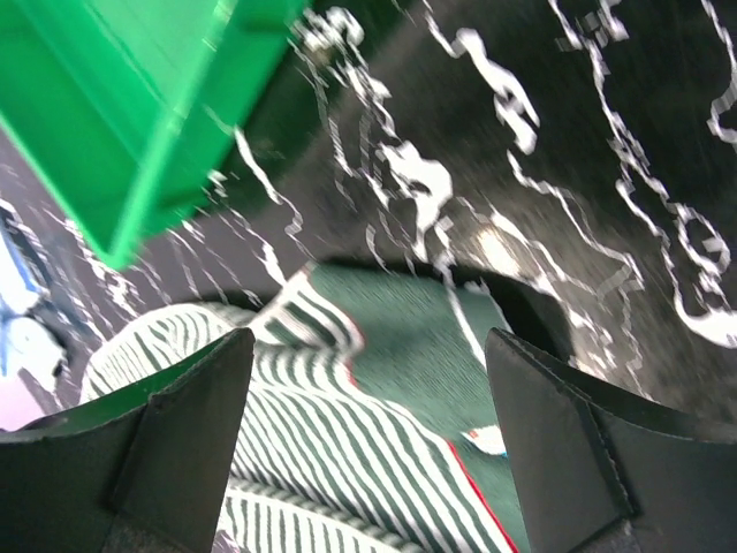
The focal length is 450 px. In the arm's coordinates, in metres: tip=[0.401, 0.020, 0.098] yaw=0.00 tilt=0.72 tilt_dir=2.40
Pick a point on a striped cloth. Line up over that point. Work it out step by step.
Striped cloth: at (354, 460)
Spot straight below the gripper: (469, 260)
Gap right in the image ≈ -0.077 m
Gap up in the image ≈ -0.173 m
Image right, in the arm's axes = (cos(yaw), sin(yaw)) = (cos(0.00), sin(0.00)) = (1.000, 0.000)
Image up, in the arm's axes = (-sin(yaw), cos(yaw)) = (0.000, 1.000)
Move = gap right * image right + gap up * image up = -0.077 * (1.000, 0.000) + (-0.173) * (0.000, 1.000) = (-0.077, -0.173) m
Goal = tip + move = (0.401, 0.020) + (-0.077, -0.173) = (0.324, -0.153) m
Distance to move = sqrt((-0.077)^2 + (-0.173)^2) = 0.189 m
Already lined up (within 0.02 m)? 0.189 >= 0.02, so no
